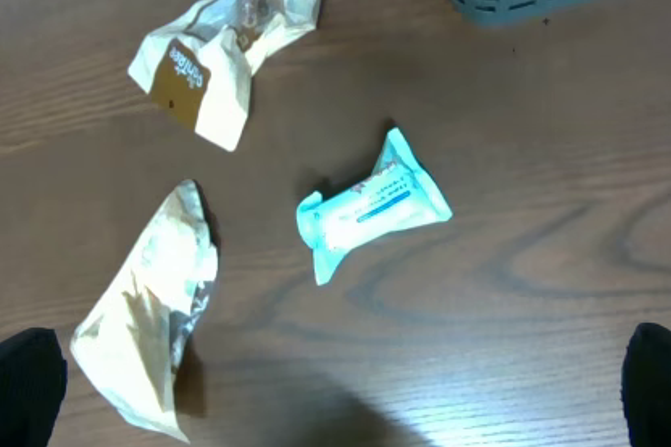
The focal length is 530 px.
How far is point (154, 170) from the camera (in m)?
0.510
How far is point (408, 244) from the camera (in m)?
0.447
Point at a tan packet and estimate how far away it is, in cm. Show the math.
Pixel: (136, 328)
Endpoints: (125, 418), (161, 204)
Apparent size = sqrt((161 - 125)^2 + (418 - 204)^2) = 217 px
Real size ≈ 17.7 cm
Distance = focal length * real size / apparent size = 530 * 17.7 / 217 = 43.2 cm
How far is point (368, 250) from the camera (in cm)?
45.3
